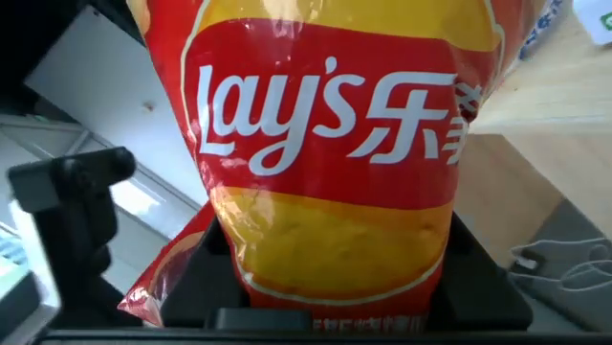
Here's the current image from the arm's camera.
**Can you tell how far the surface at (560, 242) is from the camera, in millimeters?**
I'd say 1199 millimeters.

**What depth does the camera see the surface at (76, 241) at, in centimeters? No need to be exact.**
20 centimeters.

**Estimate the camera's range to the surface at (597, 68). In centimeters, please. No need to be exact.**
The camera is 31 centimeters from the surface at (597, 68).

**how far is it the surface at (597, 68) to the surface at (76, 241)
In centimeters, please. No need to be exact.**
About 47 centimeters, straight-line.

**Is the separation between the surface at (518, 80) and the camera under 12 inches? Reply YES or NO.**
NO

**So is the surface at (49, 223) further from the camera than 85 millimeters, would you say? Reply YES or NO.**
YES

